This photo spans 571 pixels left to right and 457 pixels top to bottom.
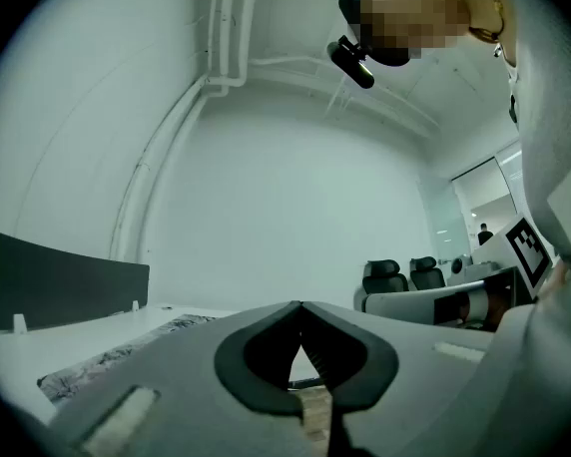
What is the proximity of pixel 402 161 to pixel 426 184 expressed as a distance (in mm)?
619

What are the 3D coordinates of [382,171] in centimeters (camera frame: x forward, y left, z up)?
(170.4, -128.8, 77.7)

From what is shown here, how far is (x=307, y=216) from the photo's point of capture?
1.319 metres

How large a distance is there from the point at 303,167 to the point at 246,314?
60.95 inches

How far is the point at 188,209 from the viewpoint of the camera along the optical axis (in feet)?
3.701

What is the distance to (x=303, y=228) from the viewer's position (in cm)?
128.0

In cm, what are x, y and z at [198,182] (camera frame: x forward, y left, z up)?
(120.5, 76.8, 40.5)

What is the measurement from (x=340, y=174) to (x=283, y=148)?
68.3cm

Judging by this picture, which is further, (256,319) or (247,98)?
(247,98)

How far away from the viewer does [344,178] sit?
152.7 centimetres

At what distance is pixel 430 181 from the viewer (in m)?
1.961

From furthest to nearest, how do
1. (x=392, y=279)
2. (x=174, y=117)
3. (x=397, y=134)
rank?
(x=397, y=134) > (x=392, y=279) > (x=174, y=117)

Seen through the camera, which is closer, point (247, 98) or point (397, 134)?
point (247, 98)

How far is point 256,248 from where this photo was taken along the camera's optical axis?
1158 mm

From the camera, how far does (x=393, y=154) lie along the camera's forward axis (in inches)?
74.17

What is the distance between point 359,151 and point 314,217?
1.221 m

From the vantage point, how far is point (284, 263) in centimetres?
117.0
